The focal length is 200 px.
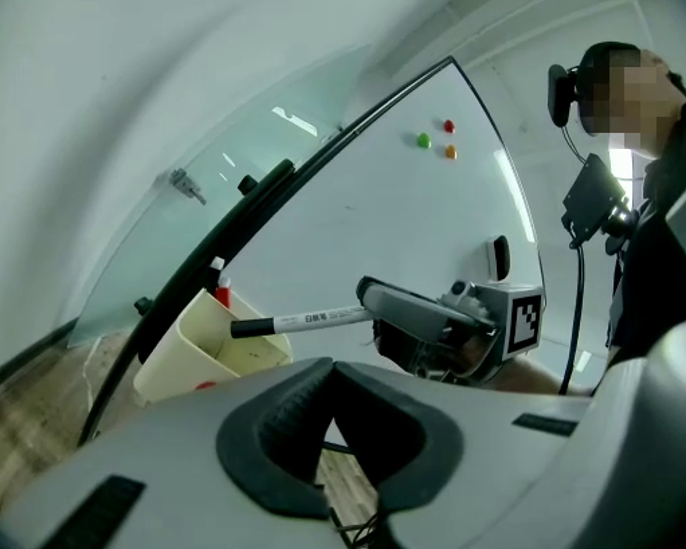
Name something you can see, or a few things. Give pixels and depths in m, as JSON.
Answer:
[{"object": "cream pen holder", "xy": [189, 349], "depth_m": 0.128}, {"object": "whiteboard", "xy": [415, 224], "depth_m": 0.324}]

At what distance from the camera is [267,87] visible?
0.673m

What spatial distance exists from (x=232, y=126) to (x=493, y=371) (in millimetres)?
1105

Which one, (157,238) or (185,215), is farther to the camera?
(185,215)

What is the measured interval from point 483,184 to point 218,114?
933 millimetres

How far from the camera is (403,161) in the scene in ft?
0.976

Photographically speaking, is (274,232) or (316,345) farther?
(316,345)

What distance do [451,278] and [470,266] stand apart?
71 mm

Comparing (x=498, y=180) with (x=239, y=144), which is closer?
(x=498, y=180)

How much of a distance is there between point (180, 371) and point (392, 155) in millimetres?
375

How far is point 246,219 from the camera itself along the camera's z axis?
0.214 meters

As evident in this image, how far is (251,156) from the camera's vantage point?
913mm

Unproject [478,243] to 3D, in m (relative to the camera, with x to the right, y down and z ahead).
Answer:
(0.308, -0.065, 0.411)

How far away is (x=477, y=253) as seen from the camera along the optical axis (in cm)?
41.3

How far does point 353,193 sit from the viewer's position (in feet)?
0.892

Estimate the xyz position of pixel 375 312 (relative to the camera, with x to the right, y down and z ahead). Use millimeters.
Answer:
(29, 34, 180)

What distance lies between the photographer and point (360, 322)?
0.306 meters

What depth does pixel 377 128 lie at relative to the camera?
270mm
